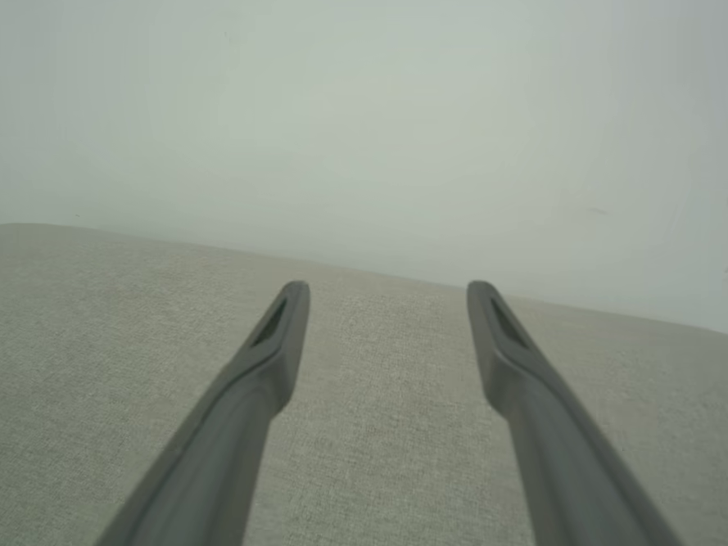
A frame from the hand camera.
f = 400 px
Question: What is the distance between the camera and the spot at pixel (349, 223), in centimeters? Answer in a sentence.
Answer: Looking through the camera, the spot at pixel (349, 223) is about 65.2 cm away.

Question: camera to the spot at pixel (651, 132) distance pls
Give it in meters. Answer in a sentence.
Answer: Relative to the camera, the spot at pixel (651, 132) sits at a depth of 0.480 m.

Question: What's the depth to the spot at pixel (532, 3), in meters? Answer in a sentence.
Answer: Seen from the camera, the spot at pixel (532, 3) lies at a depth of 0.454 m.

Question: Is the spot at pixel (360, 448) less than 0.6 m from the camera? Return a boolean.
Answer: True

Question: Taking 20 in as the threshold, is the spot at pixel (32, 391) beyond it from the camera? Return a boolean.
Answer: False

